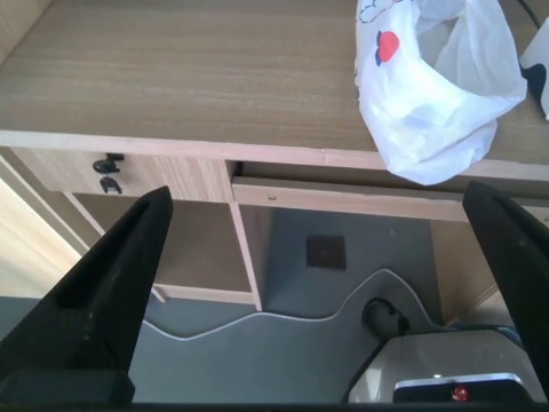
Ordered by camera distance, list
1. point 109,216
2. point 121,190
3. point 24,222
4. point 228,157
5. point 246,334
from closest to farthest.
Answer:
1. point 228,157
2. point 121,190
3. point 24,222
4. point 109,216
5. point 246,334

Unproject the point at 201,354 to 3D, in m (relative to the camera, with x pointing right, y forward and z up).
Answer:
(-0.180, 0.930, -0.371)

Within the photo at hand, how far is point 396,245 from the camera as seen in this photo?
3.493 feet

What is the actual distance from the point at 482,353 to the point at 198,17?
0.86 m

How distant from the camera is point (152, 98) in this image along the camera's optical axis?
1.472 feet

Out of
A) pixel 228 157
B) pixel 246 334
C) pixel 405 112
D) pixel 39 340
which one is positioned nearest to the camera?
pixel 39 340

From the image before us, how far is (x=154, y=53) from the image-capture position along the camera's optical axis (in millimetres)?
499

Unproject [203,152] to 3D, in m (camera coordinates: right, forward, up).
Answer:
(-0.079, 0.421, 0.059)

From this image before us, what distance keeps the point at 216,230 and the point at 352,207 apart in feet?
1.77

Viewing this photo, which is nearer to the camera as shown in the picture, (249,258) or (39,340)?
(39,340)

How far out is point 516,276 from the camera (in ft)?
0.32

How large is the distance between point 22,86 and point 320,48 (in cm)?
37.9

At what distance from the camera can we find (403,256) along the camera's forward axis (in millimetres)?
1045

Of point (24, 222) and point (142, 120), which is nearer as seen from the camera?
point (142, 120)

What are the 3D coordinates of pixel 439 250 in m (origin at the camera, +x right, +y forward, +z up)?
(0.446, 0.998, -0.120)

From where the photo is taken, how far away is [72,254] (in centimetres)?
70.3

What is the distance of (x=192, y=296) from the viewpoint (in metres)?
0.97

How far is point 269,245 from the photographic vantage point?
1.04 metres

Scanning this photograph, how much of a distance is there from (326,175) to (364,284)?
0.59m

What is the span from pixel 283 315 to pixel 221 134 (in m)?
0.67

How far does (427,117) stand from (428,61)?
8.31 inches

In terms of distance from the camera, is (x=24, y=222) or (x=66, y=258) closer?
(x=24, y=222)

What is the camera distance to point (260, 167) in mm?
505
